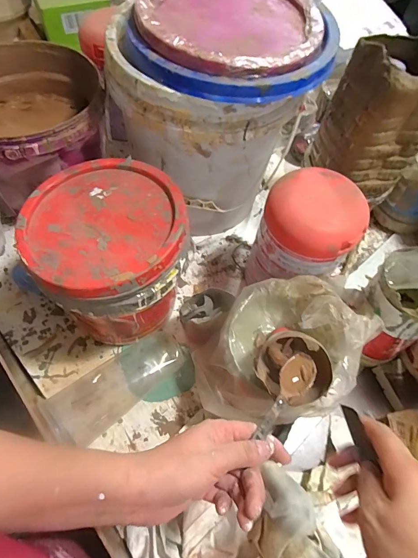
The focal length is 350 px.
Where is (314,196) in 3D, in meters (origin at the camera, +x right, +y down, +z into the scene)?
(0.128, -0.100, 0.432)

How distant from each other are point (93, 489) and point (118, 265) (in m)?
0.203

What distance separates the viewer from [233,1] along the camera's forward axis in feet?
1.477

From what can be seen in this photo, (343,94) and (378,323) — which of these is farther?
(343,94)

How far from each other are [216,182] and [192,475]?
380mm

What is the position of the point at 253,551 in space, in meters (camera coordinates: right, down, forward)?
(0.046, 0.285, 0.369)

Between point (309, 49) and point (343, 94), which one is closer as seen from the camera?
point (309, 49)

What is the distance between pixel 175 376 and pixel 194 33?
0.440 m

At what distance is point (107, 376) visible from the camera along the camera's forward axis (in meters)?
0.497

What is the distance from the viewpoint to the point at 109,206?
0.416 meters

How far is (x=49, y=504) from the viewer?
0.257 m

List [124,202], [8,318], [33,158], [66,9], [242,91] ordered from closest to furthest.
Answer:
[242,91]
[124,202]
[33,158]
[8,318]
[66,9]

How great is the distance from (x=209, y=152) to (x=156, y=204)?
108 mm

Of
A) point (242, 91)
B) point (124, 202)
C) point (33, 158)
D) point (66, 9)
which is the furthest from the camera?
point (66, 9)

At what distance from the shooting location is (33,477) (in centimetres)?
25.6

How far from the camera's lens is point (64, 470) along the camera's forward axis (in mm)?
261

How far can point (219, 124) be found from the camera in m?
0.413

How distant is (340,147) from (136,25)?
0.981 feet

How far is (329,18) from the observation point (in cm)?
44.0

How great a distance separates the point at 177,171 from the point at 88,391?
33.6 centimetres

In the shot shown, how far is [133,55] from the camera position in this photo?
39.7cm

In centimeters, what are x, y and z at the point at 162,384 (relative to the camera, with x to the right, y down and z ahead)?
(-6.7, 15.2, 50.2)

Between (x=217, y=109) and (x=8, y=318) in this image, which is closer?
(x=217, y=109)
